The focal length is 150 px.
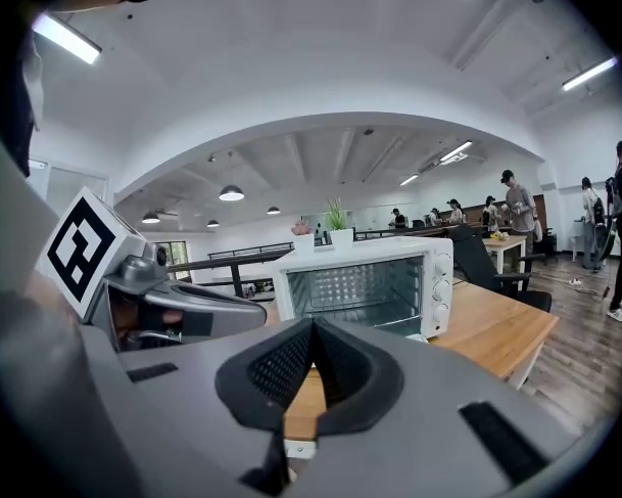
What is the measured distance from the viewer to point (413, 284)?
354mm

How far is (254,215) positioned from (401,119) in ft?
17.506

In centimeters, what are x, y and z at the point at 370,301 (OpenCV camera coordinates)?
(22.7, 20.2, 55.7)

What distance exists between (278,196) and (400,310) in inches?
222.88

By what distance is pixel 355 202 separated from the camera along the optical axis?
540.8cm

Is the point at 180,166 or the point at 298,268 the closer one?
the point at 298,268

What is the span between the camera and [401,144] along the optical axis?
3276mm

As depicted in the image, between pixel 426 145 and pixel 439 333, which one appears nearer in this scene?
pixel 439 333

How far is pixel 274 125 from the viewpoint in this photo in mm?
1127

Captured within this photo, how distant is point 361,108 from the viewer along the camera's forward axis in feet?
3.428

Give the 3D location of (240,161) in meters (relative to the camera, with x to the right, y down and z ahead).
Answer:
(-1.726, -2.123, 3.257)

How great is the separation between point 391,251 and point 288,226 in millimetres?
5536

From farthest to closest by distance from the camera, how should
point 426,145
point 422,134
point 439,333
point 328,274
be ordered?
point 426,145
point 422,134
point 328,274
point 439,333

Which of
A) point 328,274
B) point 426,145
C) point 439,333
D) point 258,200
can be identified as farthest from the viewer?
point 258,200

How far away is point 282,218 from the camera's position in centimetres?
564.2

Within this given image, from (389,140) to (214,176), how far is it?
477.4 cm

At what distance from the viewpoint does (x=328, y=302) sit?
57.0 centimetres

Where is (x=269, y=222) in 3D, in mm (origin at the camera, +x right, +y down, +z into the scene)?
(-1583, -997, 5671)

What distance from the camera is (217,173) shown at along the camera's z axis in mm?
3507

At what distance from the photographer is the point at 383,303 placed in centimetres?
53.3

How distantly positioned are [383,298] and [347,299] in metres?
0.142

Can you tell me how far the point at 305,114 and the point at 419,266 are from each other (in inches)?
56.70

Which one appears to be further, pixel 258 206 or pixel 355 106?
pixel 258 206
